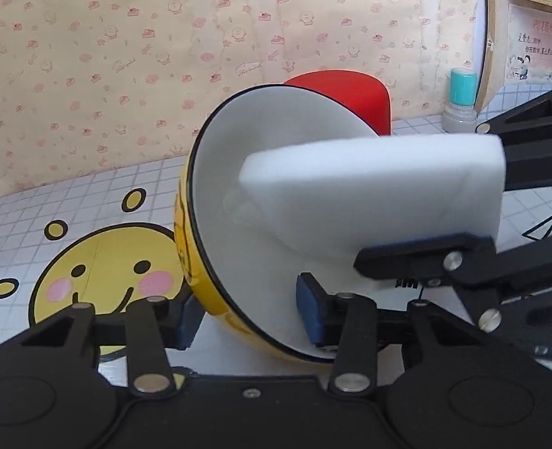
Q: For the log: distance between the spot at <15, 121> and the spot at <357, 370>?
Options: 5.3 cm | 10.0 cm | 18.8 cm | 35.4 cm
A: 35.4 cm
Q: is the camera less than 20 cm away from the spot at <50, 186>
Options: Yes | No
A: No
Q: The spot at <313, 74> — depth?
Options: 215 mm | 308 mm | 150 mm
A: 215 mm
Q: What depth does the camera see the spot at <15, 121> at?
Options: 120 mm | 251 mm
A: 251 mm
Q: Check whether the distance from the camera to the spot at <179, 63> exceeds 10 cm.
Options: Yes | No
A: Yes
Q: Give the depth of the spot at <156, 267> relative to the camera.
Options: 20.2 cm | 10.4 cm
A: 20.2 cm
